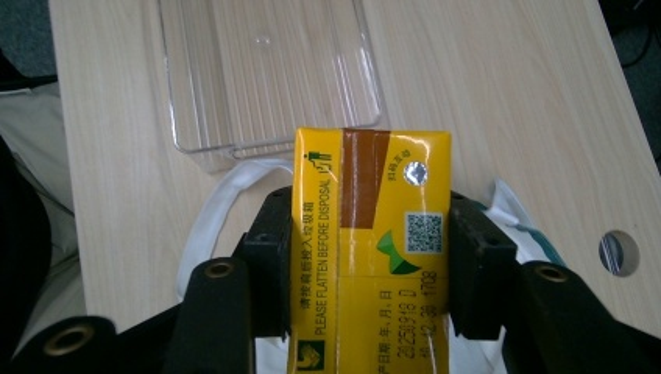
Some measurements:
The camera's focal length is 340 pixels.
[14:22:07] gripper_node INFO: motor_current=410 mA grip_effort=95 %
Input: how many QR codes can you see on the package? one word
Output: One
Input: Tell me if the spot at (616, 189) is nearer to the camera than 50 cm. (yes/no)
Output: yes
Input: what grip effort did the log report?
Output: 95 %
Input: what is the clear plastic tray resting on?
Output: the wooden table
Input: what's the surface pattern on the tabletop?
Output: light wood grain
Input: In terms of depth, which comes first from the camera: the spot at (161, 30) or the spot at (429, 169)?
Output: the spot at (429, 169)
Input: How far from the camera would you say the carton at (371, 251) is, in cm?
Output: approx. 7.1 cm
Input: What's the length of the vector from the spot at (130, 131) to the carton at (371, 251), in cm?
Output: approx. 31.1 cm
